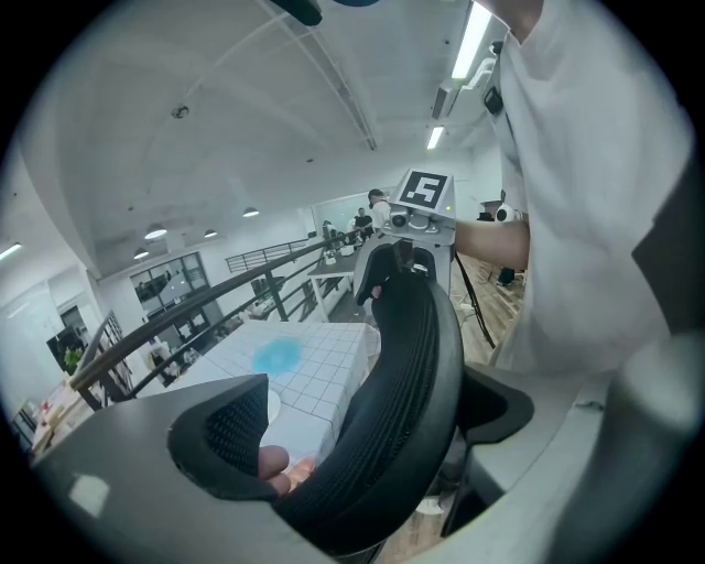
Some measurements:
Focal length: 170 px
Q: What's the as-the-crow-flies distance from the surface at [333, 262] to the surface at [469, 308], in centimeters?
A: 187.6 centimeters.
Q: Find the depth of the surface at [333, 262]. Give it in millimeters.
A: 2165 millimeters.
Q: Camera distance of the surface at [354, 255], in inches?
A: 93.7 inches.
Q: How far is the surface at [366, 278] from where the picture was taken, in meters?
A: 0.229 meters.
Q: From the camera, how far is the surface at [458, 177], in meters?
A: 3.960 meters.
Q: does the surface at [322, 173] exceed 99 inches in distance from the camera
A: Yes.
